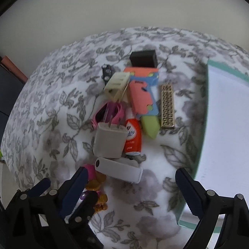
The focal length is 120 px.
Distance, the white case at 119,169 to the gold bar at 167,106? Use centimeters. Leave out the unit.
11.8
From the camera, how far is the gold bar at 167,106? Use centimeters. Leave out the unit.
17.6
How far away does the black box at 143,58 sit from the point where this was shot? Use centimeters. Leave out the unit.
20.5
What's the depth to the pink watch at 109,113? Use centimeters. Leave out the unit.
19.2
